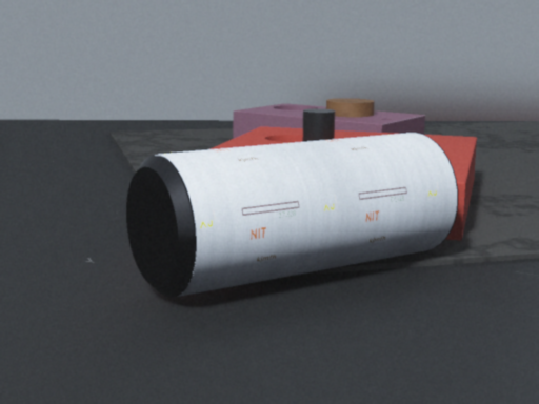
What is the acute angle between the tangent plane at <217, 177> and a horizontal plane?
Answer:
41°
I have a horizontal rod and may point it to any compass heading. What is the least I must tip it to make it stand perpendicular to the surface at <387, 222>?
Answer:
8°
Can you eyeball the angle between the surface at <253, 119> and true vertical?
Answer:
0°
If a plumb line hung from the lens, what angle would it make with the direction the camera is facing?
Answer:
77°
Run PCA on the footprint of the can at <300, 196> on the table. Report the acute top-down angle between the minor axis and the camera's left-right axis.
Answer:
57°
